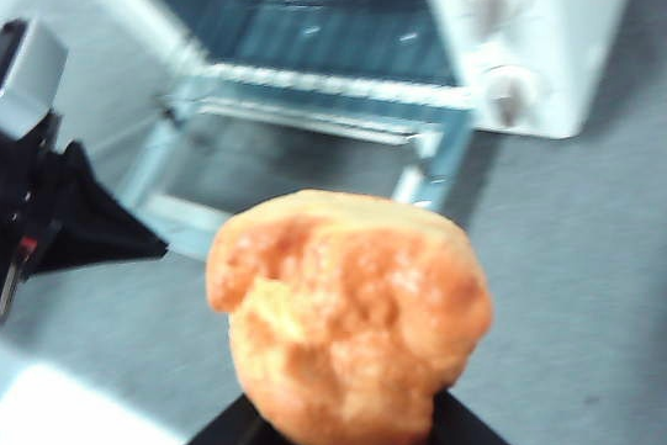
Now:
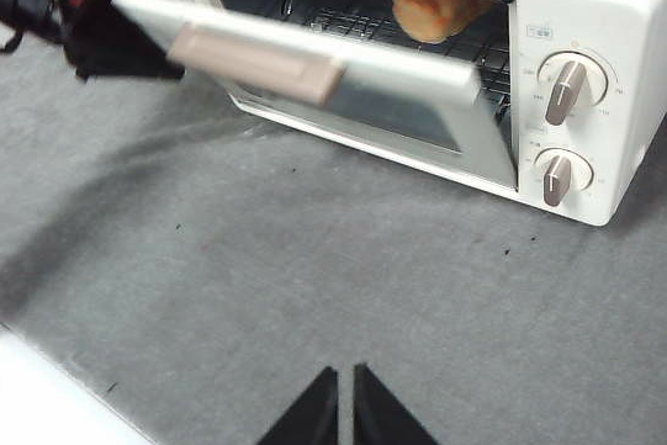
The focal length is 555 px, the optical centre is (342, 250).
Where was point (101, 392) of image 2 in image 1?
[119, 398]
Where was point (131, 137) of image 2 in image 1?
[103, 144]
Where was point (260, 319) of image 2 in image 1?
hidden
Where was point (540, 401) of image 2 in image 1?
[535, 330]
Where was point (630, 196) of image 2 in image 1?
[602, 97]
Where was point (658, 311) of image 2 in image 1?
[646, 213]
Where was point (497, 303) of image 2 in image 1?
[479, 239]
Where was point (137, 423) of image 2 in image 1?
[156, 422]
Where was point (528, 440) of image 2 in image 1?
[528, 372]
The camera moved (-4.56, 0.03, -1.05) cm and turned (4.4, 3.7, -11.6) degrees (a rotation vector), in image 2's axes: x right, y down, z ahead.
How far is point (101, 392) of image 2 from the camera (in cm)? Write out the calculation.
Match in image 1: (119, 398)
Lens distortion: small
With the camera's turn undone = (119, 398) rotated by (-4.4, -3.7, 11.6) degrees = (40, 395)
Shift in x = 40 - 101 = -61 px
Pixels from centre = 40 - 342 = -302 px
Depth = (focal length * move right - pixels from centre * move ahead) / shift = (555 * (-4.56) - (-302) * (-1.05)) / (-61) = (-2530.8 - 317.1) / (-61) = -2847.9 / (-61) = 46.7 cm
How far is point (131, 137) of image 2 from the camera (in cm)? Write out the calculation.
Match in image 1: (103, 144)
Lens distortion: small
With the camera's turn undone = (103, 144) rotated by (-4.4, -3.7, 11.6) degrees = (86, 135)
Shift in x = 86 - 131 = -45 px
Pixels from centre = 86 - 342 = -256 px
Depth = (focal length * move right - pixels from centre * move ahead) / shift = (555 * (-4.56) - (-256) * (-1.05)) / (-45) = (-2530.8 - 268.8) / (-45) = -2799.6 / (-45) = 62.2 cm
